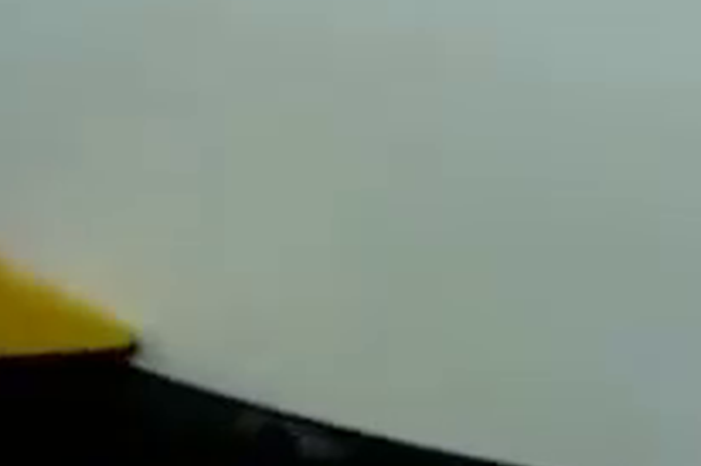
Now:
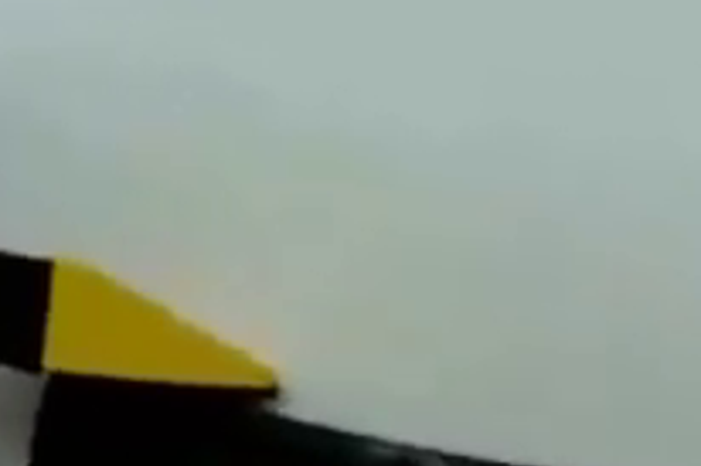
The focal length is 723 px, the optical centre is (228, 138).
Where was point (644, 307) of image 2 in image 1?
[513, 291]
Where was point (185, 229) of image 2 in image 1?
[47, 184]
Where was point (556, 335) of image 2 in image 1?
[421, 312]
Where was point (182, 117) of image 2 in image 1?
[37, 61]
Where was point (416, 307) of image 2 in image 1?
[281, 276]
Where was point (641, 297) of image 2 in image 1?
[510, 280]
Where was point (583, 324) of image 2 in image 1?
[449, 304]
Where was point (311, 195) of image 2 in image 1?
[172, 153]
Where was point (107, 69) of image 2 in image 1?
out of view
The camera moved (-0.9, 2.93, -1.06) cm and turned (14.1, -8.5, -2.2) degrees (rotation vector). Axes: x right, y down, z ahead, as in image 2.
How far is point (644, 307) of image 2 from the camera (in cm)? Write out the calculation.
In image 1: (513, 291)
Lens distortion: too large to triangulate
Depth by eye: about 12.1 cm
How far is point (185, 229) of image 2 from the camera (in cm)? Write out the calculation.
In image 1: (47, 184)
Lens distortion: small
With the camera's turn undone = (47, 184) rotated by (-14.1, 8.5, 2.2) degrees = (147, 361)
Disparity in y = 361 - 229 = 132 px
Pixels from centre = 361 - 138 = 223 px
Depth = (focal length * move down - pixels from centre * move ahead) / disparity = (723 * 2.93 - 223 * (-1.06)) / 132 = (2118.39 - (-236.38)) / 132 = 2354.77 / 132 = 17.8 cm
